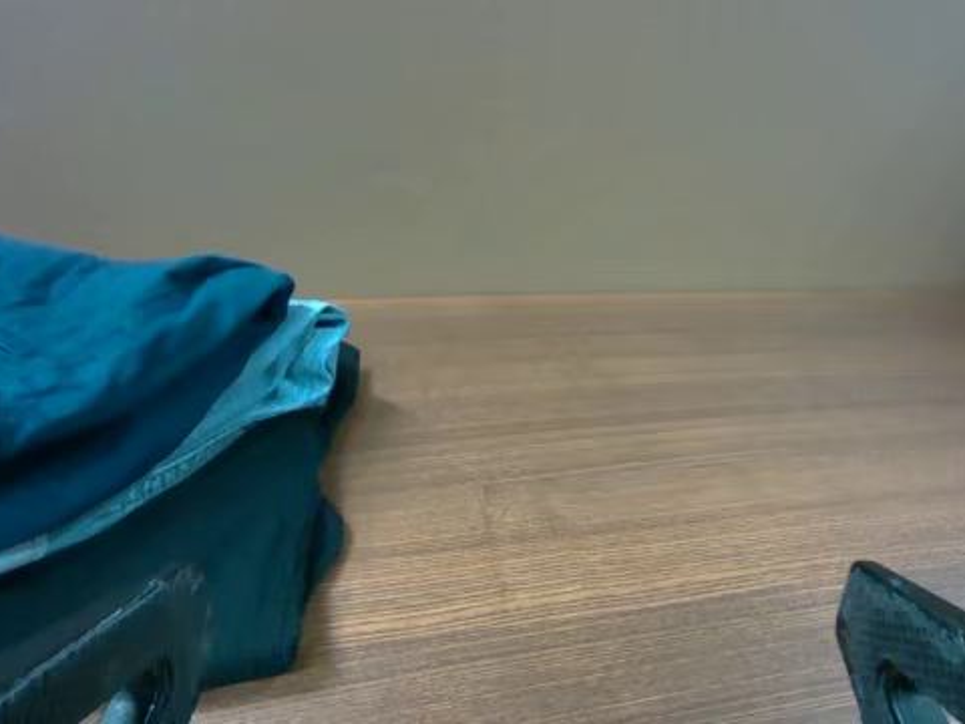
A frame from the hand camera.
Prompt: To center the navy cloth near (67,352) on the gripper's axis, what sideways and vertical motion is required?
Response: left by 204 millimetres, down by 49 millimetres

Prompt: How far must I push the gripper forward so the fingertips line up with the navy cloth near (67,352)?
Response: about 188 millimetres

